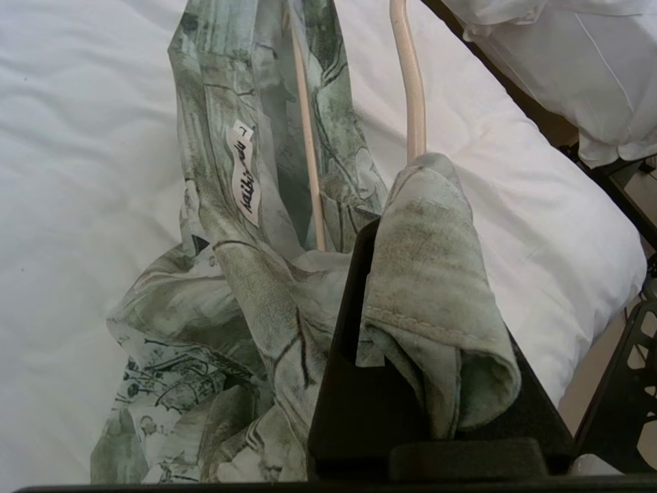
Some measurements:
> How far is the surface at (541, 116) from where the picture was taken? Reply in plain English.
About 1088 millimeters from the camera.
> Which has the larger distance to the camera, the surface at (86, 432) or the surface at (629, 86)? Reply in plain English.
The surface at (629, 86) is further away.
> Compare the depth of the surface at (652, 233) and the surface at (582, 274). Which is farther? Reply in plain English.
The surface at (652, 233), it's more distant.
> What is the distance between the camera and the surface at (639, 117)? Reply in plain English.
847 millimeters, roughly.
